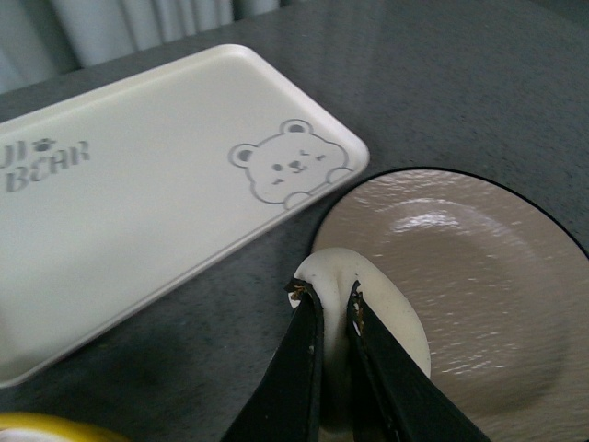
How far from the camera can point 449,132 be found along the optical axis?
1.380 ft

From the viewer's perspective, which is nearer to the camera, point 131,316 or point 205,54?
point 131,316

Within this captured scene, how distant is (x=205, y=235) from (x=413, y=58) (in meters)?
0.387

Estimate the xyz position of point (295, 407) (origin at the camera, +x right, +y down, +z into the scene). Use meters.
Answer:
(0.000, 0.030, 0.061)

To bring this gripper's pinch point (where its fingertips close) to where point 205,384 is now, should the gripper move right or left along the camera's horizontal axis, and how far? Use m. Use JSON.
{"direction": "left", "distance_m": 0.071}

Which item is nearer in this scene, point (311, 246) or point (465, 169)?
point (311, 246)

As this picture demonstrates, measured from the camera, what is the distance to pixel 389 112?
0.436m

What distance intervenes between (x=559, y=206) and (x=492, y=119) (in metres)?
0.134

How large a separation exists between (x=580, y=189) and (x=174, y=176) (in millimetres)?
419

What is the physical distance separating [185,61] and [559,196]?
18.06 inches

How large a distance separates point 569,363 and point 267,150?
31.2 cm

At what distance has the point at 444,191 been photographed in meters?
0.315

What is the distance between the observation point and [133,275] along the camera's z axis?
298mm

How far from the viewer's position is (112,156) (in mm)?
382

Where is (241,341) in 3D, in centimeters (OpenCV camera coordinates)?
(-4.0, 8.7, 27.7)

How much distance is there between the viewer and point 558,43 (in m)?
0.548

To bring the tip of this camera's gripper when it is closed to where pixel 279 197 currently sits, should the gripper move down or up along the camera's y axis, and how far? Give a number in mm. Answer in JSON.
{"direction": "up", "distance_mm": 49}

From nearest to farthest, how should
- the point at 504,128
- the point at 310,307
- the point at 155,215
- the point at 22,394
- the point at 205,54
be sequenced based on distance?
the point at 310,307 → the point at 22,394 → the point at 155,215 → the point at 504,128 → the point at 205,54

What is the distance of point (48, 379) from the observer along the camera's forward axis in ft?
0.815

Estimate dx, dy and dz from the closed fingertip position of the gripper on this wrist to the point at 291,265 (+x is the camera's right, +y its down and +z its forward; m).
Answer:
(-0.011, 0.013, 0.215)

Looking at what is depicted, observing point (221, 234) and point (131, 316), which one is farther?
point (221, 234)

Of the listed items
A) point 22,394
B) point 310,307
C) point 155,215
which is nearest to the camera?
point 310,307

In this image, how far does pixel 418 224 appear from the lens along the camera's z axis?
0.311 m

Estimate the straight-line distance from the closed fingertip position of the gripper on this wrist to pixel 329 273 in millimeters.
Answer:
9

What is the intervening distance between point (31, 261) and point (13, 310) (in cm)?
4.4

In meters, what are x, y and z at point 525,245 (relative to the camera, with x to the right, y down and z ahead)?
(0.186, 0.015, 0.293)

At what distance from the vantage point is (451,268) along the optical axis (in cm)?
29.4
